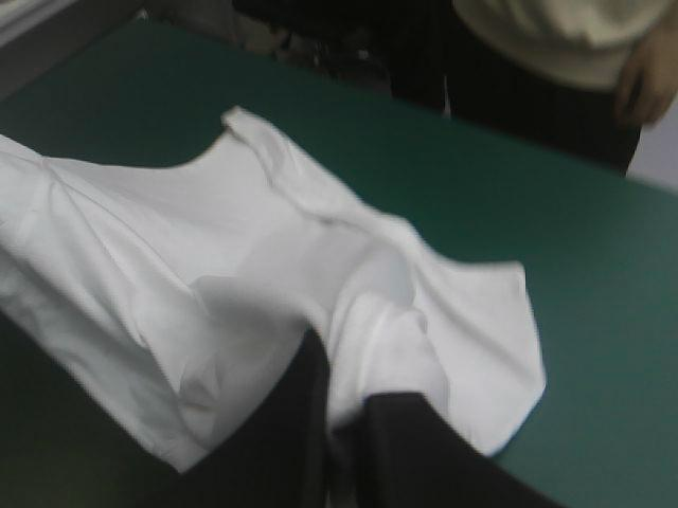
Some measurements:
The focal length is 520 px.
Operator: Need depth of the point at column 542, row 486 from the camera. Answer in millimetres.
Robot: 431
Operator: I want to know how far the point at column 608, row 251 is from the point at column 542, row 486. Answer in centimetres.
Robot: 27.1
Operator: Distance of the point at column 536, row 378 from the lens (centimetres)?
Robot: 48.4
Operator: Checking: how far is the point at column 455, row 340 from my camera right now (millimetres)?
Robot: 508
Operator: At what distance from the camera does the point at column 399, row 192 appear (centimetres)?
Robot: 65.5
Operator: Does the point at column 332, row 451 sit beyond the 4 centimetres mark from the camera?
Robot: Yep
